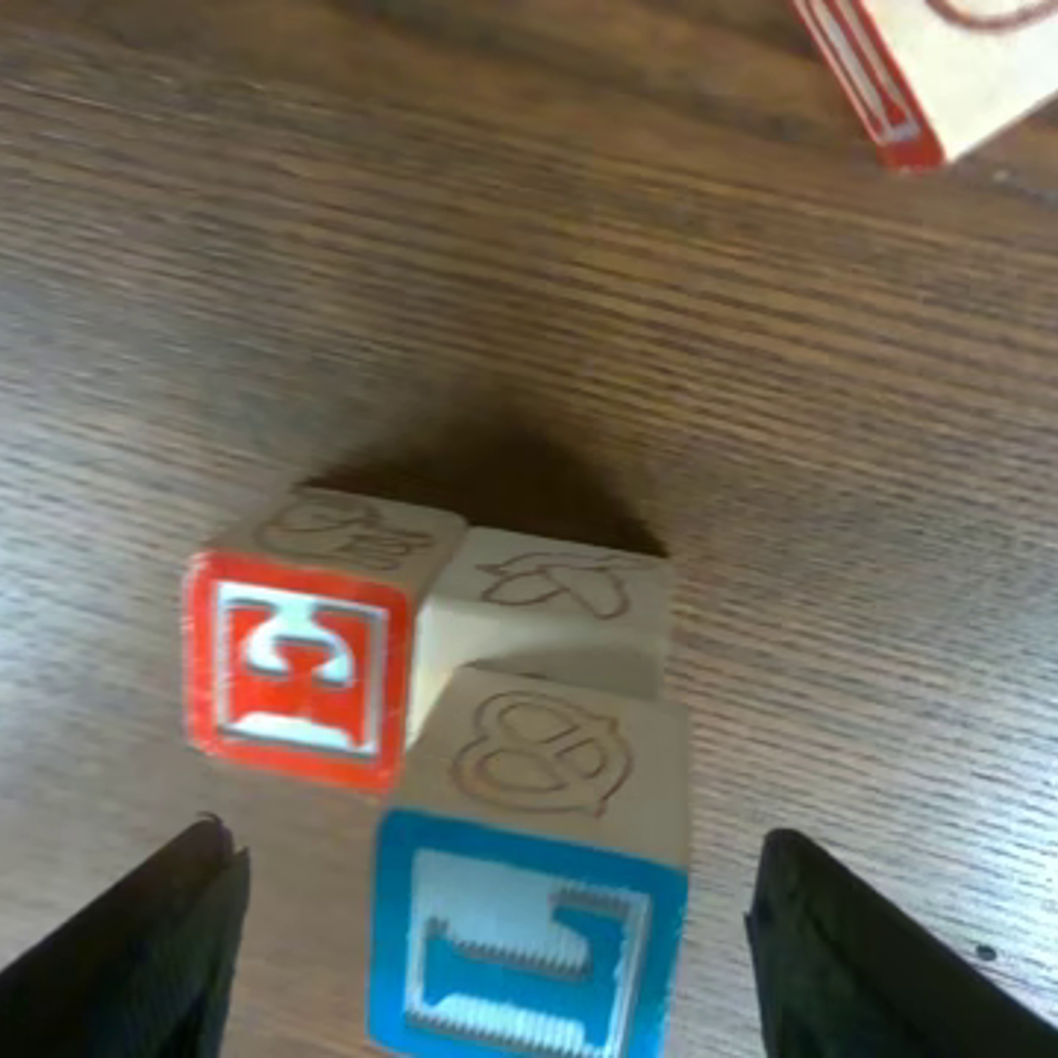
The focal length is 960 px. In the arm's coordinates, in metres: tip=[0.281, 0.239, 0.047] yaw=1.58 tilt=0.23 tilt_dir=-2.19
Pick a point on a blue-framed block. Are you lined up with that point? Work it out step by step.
Blue-framed block: at (521, 924)
Spot straight below the gripper: (489, 876)
Gap right in the image: about 0.004 m
Gap up in the image: about -0.002 m
Image right, in the arm's axes = (cos(yaw), sin(yaw)) = (cos(1.58), sin(1.58)) = (-0.009, 1.000)
Image up, in the arm's axes = (-sin(yaw), cos(yaw)) = (-1.000, -0.009)
Move = gap right * image right + gap up * image up = 0.004 * (-0.009, 1.000) + (-0.002) * (-1.000, -0.009) = (0.002, 0.004) m
Target = tip + move = (0.281, 0.239) + (0.002, 0.004) = (0.283, 0.243) m
Length of the move = sqrt(0.002^2 + 0.004^2) = 0.004 m
Lined up (within 0.02 m)? 0.004 < 0.02, so yes
